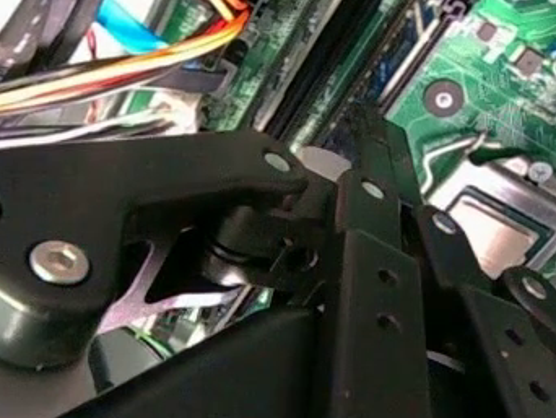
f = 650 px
Pixel (269, 264) or pixel (106, 192), which one's closer?
[A] pixel (106, 192)
[B] pixel (269, 264)
[A]
In this image, is pixel (303, 415) over 200 mm away from the camera?
[A] No
[B] Yes
[A]
which one is more distant pixel (356, 49) or pixel (252, 371)
[A] pixel (252, 371)
[B] pixel (356, 49)
[B]
Work out how far pixel (490, 355) is from the camera's viewpoint.
[A] 158 mm
[B] 89 mm
[B]
